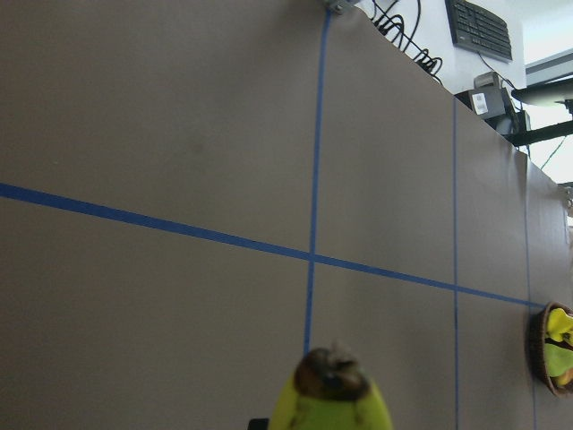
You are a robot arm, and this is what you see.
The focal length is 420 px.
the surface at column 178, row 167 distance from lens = 39.4 cm
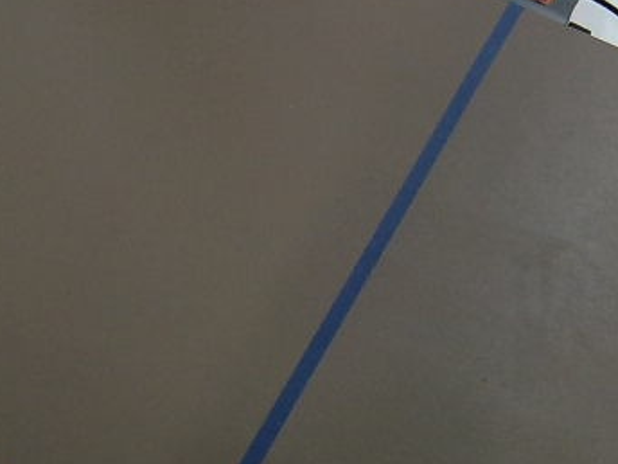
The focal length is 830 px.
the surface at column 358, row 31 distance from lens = 53.1 cm
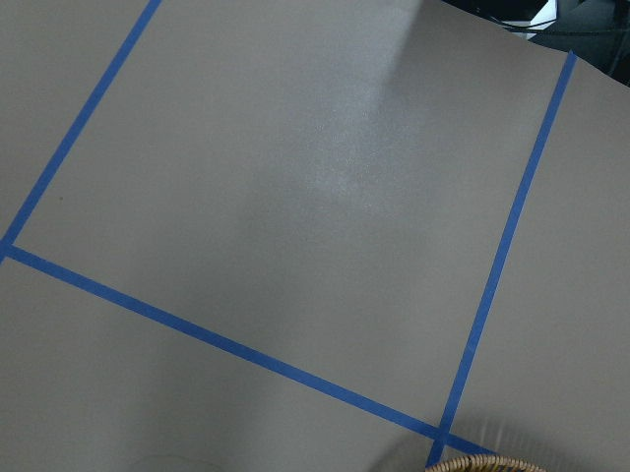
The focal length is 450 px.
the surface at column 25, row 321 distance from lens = 36.7 cm
